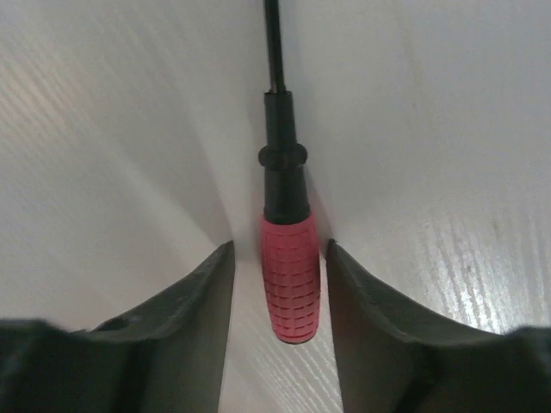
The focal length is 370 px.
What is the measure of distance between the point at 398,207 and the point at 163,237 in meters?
0.095

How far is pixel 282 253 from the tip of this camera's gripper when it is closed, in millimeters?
13

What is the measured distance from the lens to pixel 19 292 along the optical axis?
175mm

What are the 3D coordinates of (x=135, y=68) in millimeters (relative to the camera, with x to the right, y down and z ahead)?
(-45, -45, 121)

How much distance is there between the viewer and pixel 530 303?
167mm

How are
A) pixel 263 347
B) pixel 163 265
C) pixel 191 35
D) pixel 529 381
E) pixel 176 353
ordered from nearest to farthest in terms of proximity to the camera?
pixel 529 381 < pixel 176 353 < pixel 191 35 < pixel 163 265 < pixel 263 347

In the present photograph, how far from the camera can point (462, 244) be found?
0.497 ft

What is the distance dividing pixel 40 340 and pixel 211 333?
65mm

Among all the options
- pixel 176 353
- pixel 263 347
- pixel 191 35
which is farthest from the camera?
pixel 263 347

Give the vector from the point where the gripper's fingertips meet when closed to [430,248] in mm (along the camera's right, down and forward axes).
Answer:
(63, 0, 3)

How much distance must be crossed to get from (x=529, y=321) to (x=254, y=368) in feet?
0.450

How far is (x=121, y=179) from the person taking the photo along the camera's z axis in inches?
5.55

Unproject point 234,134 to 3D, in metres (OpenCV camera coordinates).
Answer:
(-0.014, -0.025, 0.131)

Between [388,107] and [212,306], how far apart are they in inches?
3.37

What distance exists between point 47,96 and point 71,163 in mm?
24

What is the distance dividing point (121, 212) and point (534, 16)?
0.516 feet

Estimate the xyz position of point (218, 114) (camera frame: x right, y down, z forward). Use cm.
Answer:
(-2.0, -3.2, 12.8)

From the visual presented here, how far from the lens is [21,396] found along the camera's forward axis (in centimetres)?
3.3

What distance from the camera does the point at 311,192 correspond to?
14.1cm

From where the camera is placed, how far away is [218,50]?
0.117 m

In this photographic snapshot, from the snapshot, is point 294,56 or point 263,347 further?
point 263,347

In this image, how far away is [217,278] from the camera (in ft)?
0.338

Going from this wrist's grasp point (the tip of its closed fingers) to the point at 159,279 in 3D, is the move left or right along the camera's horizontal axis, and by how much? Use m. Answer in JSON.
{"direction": "left", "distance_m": 0.053}

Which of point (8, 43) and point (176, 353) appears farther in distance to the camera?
point (8, 43)

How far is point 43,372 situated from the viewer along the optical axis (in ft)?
0.114

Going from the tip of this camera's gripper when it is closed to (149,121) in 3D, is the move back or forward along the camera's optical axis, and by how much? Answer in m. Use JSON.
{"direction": "back", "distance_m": 0.020}
